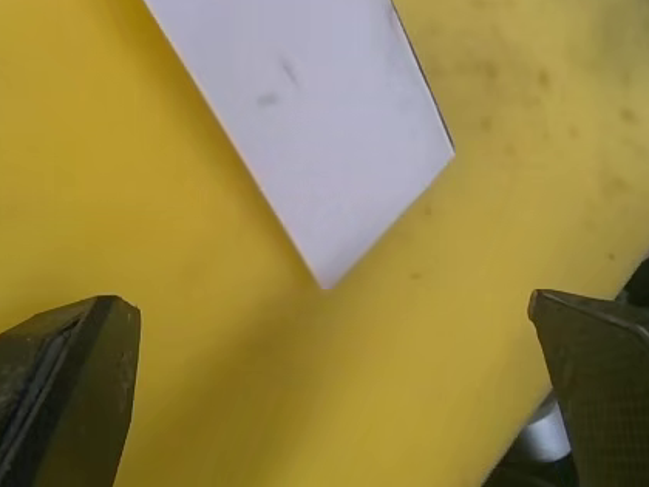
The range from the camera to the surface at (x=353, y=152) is sixteen centimetres.
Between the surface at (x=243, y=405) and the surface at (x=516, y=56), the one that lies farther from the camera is the surface at (x=516, y=56).
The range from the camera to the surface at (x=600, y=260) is twenty-five centimetres.
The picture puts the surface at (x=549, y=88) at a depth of twenty-five centimetres.
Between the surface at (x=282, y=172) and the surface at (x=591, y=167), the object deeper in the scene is the surface at (x=591, y=167).
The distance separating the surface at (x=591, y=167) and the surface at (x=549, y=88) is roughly four centimetres.
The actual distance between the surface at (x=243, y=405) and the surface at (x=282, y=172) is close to five centimetres.
